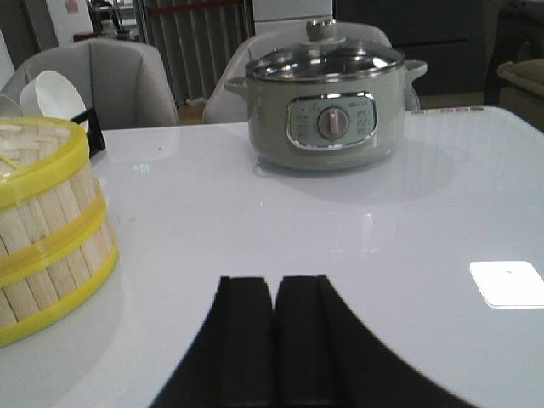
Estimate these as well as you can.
| Euclidean the surface at [352, 158]–the surface at [213, 246] | 23.8 cm |
| more distant: the surface at [317, 209] or the surface at [48, 133] | the surface at [317, 209] |
| range to the surface at [246, 312] | 9.7 cm |
| estimated depth of the surface at [84, 361] | 34.0 cm |
| camera range to the surface at [352, 158] | 58.6 cm |
| the surface at [213, 246] or the surface at [150, 293] in front | the surface at [150, 293] |
